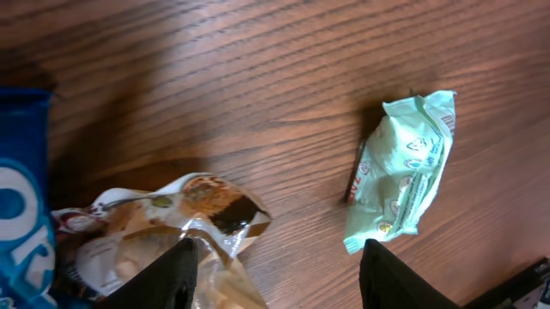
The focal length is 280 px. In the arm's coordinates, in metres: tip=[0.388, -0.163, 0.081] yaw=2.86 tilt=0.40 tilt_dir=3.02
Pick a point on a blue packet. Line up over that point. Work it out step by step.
Blue packet: at (21, 222)
Going straight down, the gripper lands at: (249, 210)
Error right in the picture ≈ -0.086 m
Error up in the picture ≈ 0.000 m
Picture right, in the arm's axes = (cos(yaw), sin(yaw)) = (cos(2.86), sin(2.86)) = (-0.961, 0.278)
Picture up, in the arm's axes = (-sin(yaw), cos(yaw)) = (-0.278, -0.961)
Move = error right · picture right + error up · picture up = -0.086 · (-0.961, 0.278) + 0.000 · (-0.278, -0.961) = (0.083, -0.024) m
Target = tip + move = (0.388, -0.163) + (0.083, -0.024) = (0.471, -0.187) m
Length of the move = √(0.083² + (-0.024)²) = 0.086 m
Lined up already (within 0.02 m)? 0.086 ≥ 0.02, so no
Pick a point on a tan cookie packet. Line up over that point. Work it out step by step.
Tan cookie packet: at (172, 222)
Going straight down, the gripper lands at: (249, 210)
Error right in the picture ≈ -0.031 m
Error up in the picture ≈ -0.005 m
Picture right, in the arm's axes = (cos(yaw), sin(yaw)) = (cos(2.86), sin(2.86)) = (-0.961, 0.278)
Picture up, in the arm's axes = (-sin(yaw), cos(yaw)) = (-0.278, -0.961)
Move = error right · picture right + error up · picture up = -0.031 · (-0.961, 0.278) + (-0.005) · (-0.278, -0.961) = (0.031, -0.004) m
Target = tip + move = (0.388, -0.163) + (0.031, -0.004) = (0.419, -0.167) m
Length of the move = √(0.031² + (-0.004)²) = 0.031 m
Lined up already (within 0.02 m)? 0.031 ≥ 0.02, so no
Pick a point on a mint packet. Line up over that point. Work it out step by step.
Mint packet: at (405, 172)
Going straight down, the gripper lands at: (249, 210)
Error right in the picture ≈ 0.117 m
Error up in the picture ≈ -0.014 m, ignoring height (the point only appears above the landing spot because of the viewpoint)
Picture right, in the arm's axes = (cos(yaw), sin(yaw)) = (cos(2.86), sin(2.86)) = (-0.961, 0.278)
Picture up, in the arm's axes = (-sin(yaw), cos(yaw)) = (-0.278, -0.961)
Move = error right · picture right + error up · picture up = 0.117 · (-0.961, 0.278) + (-0.014) · (-0.278, -0.961) = (-0.109, 0.046) m
Target = tip + move = (0.388, -0.163) + (-0.109, 0.046) = (0.279, -0.117) m
Length of the move = √((-0.109)² + 0.046²) = 0.118 m
Lined up already (within 0.02 m)? 0.118 ≥ 0.02, so no
